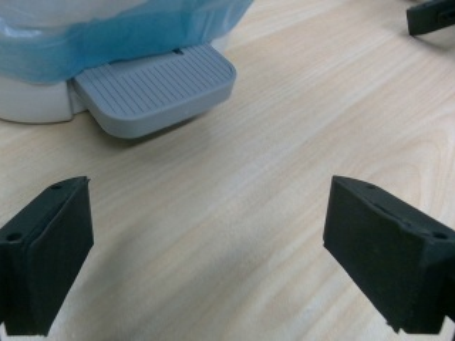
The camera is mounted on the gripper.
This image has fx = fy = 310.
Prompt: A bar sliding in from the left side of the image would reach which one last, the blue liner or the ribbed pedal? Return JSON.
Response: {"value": "the ribbed pedal"}

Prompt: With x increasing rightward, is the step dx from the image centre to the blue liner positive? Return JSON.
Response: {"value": "no"}

